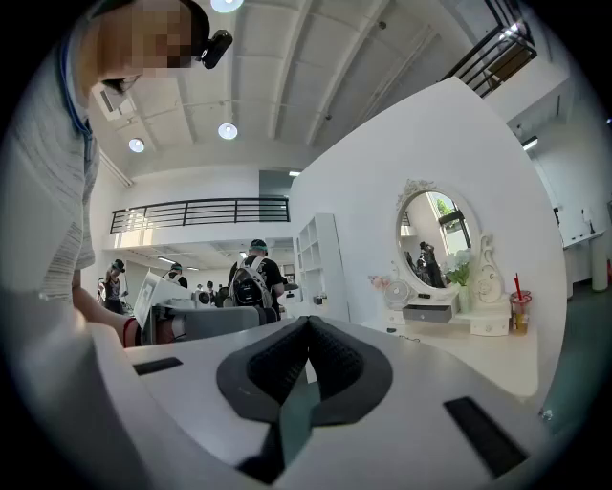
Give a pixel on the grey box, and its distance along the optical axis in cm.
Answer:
[422, 313], 53.3 cm

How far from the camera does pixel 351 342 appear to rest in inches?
2.69

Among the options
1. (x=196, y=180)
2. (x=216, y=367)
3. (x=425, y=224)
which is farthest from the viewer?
(x=196, y=180)

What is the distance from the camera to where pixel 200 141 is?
3876 mm

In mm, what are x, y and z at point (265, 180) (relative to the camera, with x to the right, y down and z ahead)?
(-1499, -2244, 4666)

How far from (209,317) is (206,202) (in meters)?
5.005

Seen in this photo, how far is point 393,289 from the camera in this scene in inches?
32.48

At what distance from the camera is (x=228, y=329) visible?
107 mm

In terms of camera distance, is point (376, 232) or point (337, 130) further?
point (337, 130)

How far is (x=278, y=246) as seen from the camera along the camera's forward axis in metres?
4.526

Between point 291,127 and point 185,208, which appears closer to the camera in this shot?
point 185,208

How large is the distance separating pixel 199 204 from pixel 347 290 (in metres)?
4.724

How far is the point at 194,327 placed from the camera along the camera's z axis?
4.16 inches

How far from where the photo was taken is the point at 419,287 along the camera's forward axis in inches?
29.09

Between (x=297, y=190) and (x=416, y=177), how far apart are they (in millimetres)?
2926

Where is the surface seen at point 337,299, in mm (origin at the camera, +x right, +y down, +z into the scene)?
(324, 615, 1567)

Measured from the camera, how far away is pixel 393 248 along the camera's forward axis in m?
0.924

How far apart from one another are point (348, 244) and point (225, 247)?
3943 mm
